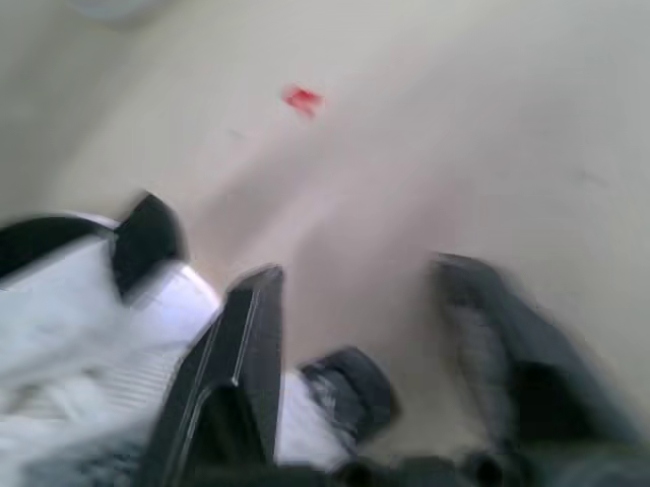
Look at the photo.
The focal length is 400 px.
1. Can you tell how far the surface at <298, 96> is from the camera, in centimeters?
The depth is 14 centimeters.
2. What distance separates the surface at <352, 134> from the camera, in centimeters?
Somewhere near 13 centimeters.
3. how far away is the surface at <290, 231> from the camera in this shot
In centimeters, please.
13 centimeters.
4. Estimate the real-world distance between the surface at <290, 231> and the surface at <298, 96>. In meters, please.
~0.05 meters
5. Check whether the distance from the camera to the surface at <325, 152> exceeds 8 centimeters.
Yes
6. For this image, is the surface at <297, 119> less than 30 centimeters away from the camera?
Yes
